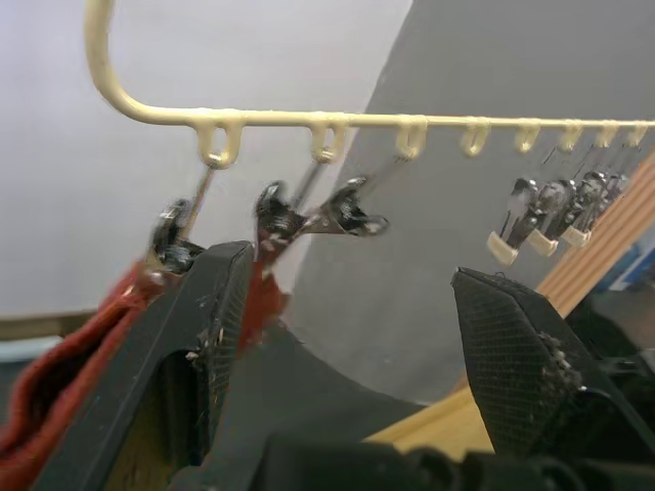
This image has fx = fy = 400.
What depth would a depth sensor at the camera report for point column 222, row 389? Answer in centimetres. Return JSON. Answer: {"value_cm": 8}
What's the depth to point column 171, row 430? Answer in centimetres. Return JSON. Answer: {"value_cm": 7}
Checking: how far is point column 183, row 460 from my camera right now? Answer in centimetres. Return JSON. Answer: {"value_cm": 7}
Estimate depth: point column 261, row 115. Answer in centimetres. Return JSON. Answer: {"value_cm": 12}
